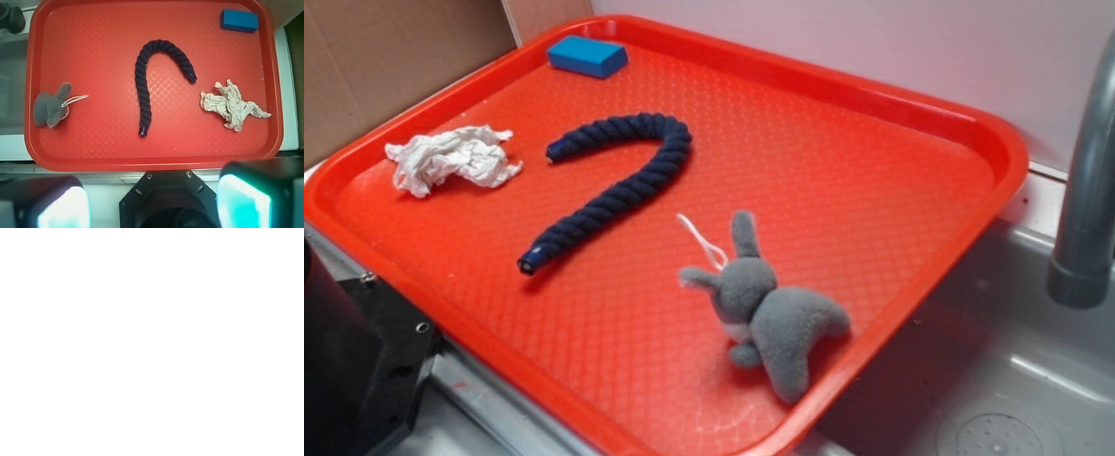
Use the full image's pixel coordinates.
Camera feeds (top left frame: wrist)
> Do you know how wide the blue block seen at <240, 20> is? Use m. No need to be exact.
0.04 metres.
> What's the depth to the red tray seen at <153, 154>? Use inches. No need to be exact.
11 inches.
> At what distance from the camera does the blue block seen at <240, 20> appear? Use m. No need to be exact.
0.30 metres.
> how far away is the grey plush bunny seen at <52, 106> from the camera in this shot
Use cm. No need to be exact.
26 centimetres.
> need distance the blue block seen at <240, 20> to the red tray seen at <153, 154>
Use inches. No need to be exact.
11 inches.
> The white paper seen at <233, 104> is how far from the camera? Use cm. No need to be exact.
28 centimetres.
